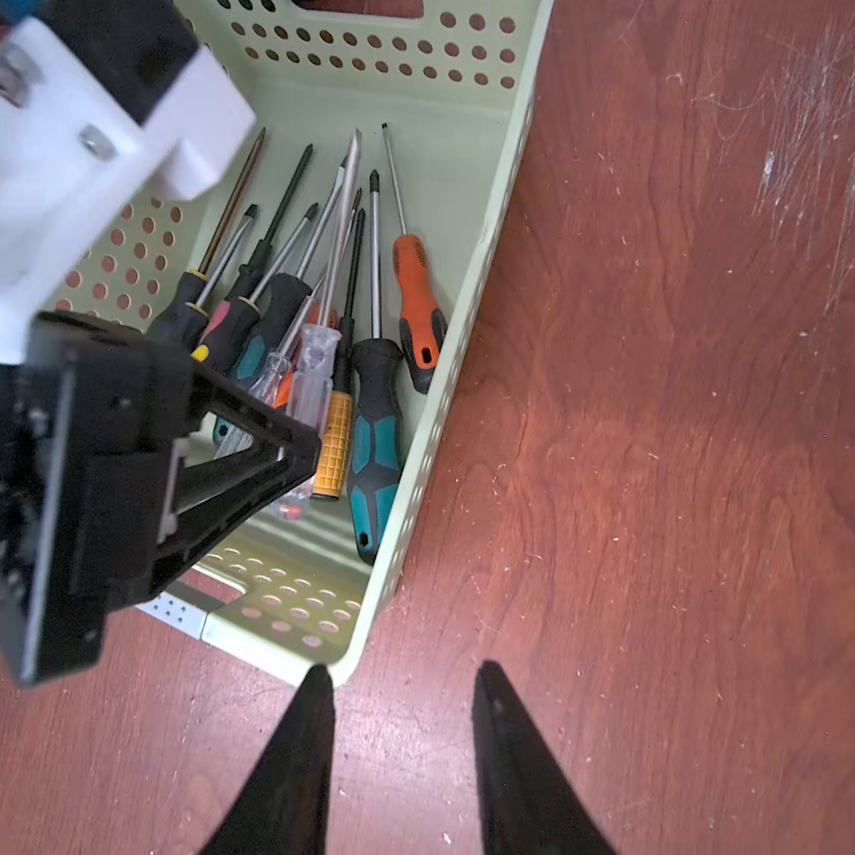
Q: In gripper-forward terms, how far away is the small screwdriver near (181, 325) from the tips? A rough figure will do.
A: 0.21 m or so.
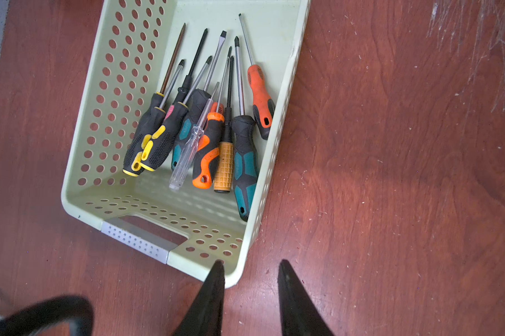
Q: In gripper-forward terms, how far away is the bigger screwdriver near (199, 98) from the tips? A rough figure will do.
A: 0.18 m or so.
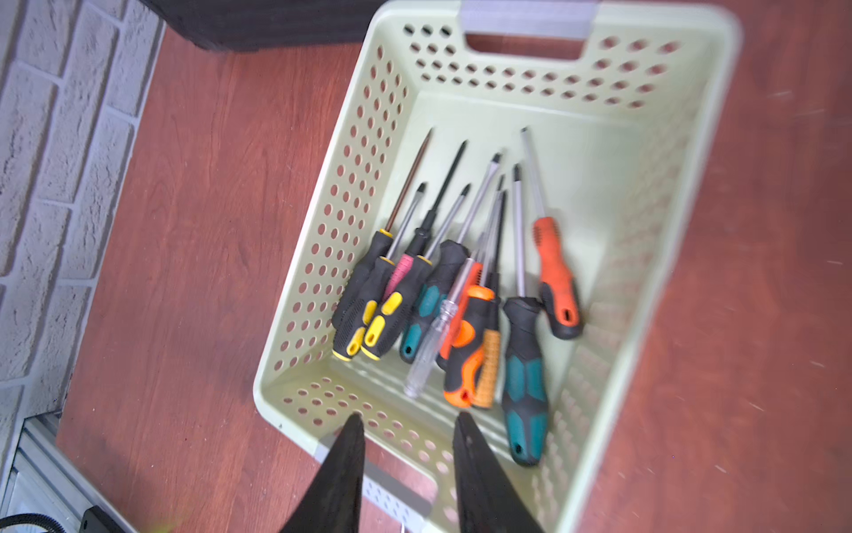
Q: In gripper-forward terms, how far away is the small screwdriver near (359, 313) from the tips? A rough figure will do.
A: 0.14 m or so.
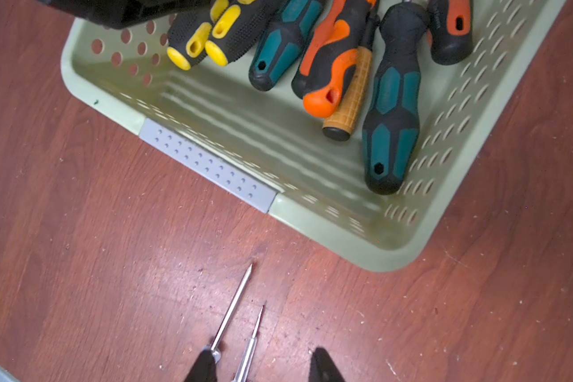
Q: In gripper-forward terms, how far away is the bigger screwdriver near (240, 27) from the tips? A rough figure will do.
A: 0.15 m or so.
